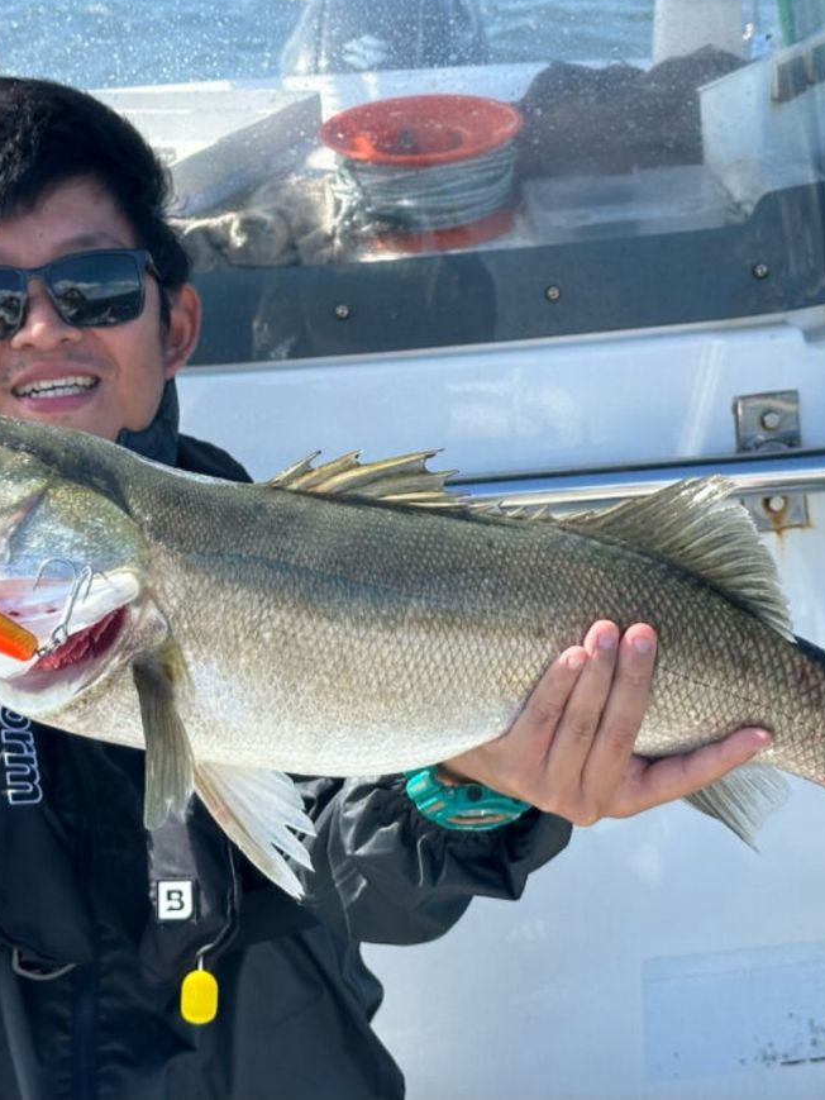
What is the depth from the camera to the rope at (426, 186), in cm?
278.3
